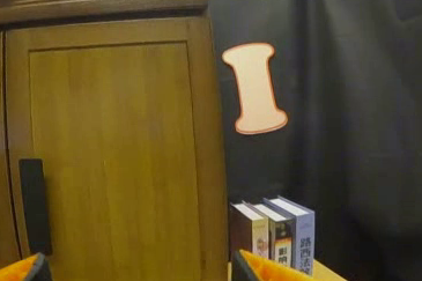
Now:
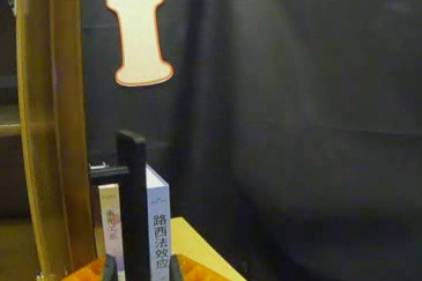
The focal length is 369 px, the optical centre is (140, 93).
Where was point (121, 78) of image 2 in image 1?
[241, 127]
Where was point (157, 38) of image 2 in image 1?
[271, 88]
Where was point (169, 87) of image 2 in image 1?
[284, 133]
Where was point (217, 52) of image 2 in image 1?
[327, 95]
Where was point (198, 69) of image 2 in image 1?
[308, 115]
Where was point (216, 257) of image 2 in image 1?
out of view
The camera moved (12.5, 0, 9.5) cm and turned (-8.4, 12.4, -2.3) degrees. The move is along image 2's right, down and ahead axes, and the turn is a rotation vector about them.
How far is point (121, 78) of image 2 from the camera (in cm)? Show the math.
In image 1: (241, 127)
Lens distortion: too large to triangulate
Estimated depth ≈ 109.5 cm
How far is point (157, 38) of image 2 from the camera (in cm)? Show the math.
In image 1: (271, 88)
Lens distortion: too large to triangulate
Estimated depth ≈ 109.7 cm
